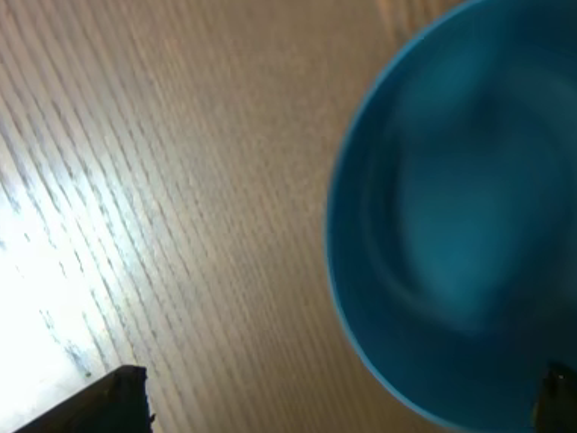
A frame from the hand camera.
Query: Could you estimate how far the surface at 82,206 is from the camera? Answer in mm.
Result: Roughly 222 millimetres
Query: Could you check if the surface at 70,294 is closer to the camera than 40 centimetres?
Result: Yes
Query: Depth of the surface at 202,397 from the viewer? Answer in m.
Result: Roughly 0.242 metres
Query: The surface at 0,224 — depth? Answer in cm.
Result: Roughly 22.2 centimetres
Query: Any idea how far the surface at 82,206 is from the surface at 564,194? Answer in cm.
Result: Roughly 22.5 centimetres
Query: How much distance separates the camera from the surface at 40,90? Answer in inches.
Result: Roughly 8.4 inches
